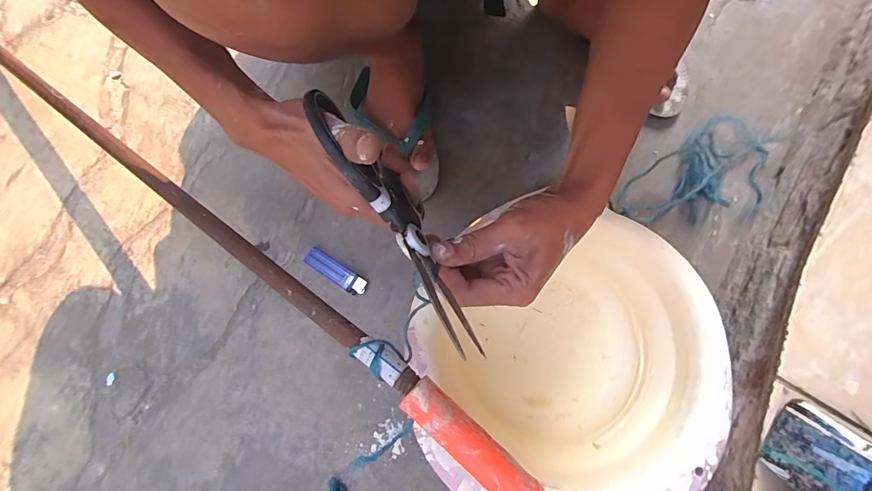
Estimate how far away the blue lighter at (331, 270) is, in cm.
49.3
